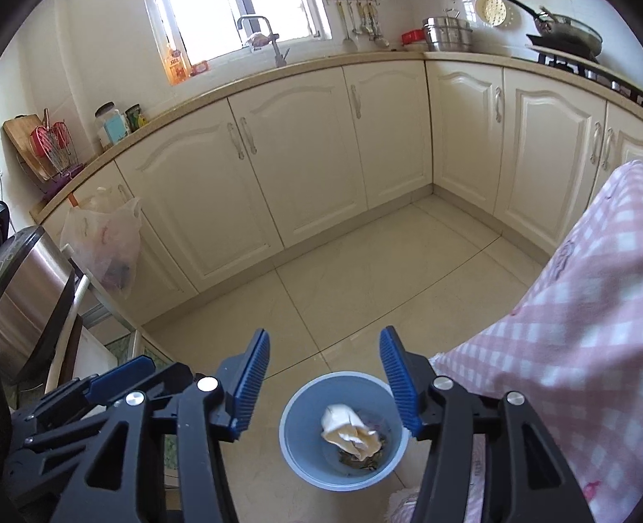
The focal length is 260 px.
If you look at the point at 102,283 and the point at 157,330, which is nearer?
the point at 102,283

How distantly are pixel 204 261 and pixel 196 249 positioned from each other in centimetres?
6.6

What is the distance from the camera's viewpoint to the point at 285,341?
873mm

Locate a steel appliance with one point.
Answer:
[23, 294]

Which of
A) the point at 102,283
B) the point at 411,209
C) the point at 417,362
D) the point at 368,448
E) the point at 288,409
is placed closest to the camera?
the point at 417,362

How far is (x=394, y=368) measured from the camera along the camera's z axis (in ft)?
0.31

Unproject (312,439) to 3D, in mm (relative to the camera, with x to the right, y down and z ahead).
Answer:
(-24, 434, 525)

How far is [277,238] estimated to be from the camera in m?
1.07

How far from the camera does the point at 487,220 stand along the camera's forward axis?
1.03m

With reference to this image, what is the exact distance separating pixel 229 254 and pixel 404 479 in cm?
99.3

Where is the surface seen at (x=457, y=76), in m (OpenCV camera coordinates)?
(0.551, -0.763, 0.747)

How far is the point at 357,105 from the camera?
868mm

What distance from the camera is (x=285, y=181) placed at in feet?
3.08

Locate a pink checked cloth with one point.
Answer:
(573,324)

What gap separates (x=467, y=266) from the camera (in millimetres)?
922

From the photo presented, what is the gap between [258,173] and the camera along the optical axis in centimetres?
87.5

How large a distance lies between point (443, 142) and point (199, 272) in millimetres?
1254

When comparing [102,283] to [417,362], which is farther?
[102,283]

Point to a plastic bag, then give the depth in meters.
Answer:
[105, 240], 0.602 meters

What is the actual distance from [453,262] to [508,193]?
0.39 metres

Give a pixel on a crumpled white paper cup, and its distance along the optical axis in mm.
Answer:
(348,427), 474 mm
